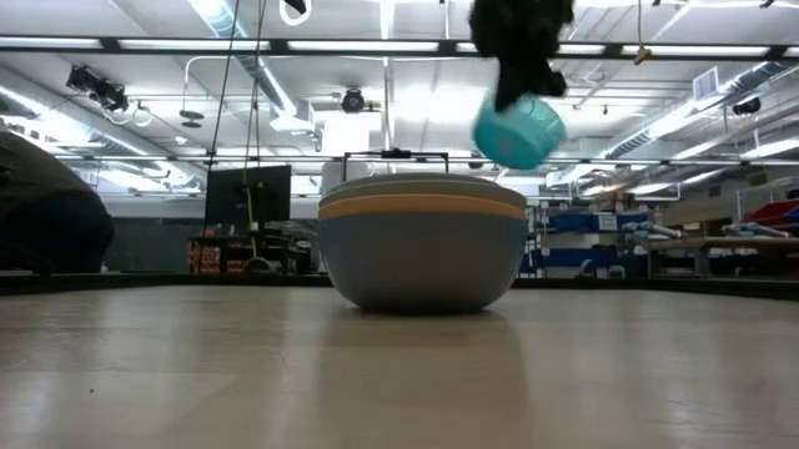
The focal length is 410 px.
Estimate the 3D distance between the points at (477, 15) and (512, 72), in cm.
9.1
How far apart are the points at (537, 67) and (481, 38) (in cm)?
9.0
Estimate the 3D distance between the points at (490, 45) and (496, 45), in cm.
6.0
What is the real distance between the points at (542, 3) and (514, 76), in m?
0.09
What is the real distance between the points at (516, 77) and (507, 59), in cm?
3.1
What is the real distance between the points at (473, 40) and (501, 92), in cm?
10.1
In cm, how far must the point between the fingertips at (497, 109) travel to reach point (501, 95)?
1.6
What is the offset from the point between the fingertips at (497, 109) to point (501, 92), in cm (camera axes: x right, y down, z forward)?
0.3, -1.7, -0.7
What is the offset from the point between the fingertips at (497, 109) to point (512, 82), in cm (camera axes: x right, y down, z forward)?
1.4, -2.6, -1.5
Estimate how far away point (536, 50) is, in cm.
44.9
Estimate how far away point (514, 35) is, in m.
0.46
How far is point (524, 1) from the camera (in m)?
0.40
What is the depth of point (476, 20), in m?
0.50
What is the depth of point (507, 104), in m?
0.48
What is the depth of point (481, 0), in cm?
42.9
